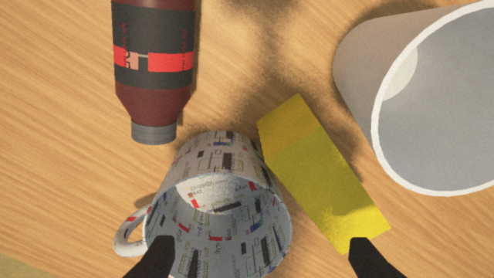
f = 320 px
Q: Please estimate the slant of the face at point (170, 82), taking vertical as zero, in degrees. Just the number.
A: 55
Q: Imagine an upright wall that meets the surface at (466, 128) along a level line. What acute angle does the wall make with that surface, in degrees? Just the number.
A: 8
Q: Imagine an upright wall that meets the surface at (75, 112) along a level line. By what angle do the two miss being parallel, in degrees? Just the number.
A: 90
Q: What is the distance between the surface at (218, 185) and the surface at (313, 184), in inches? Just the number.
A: 4
